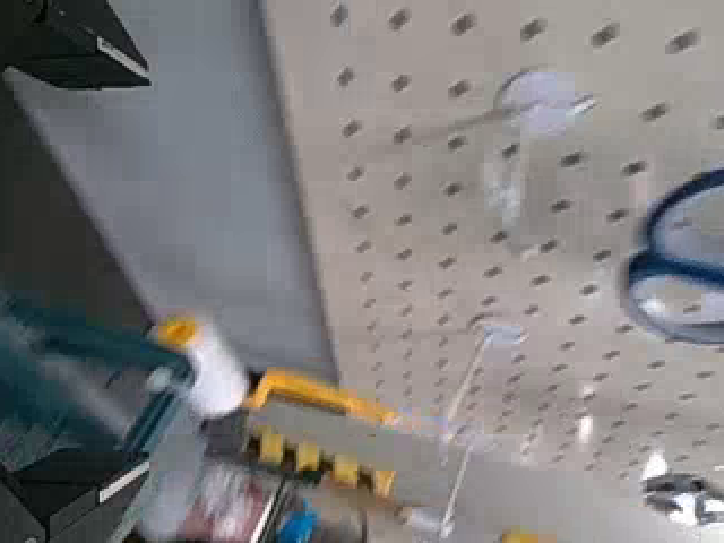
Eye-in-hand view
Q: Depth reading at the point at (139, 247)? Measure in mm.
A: 493mm
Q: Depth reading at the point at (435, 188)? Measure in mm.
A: 276mm
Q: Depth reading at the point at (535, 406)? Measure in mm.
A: 396mm
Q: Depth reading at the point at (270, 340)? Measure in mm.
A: 534mm
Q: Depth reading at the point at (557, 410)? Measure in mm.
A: 390mm
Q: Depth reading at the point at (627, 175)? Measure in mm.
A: 230mm
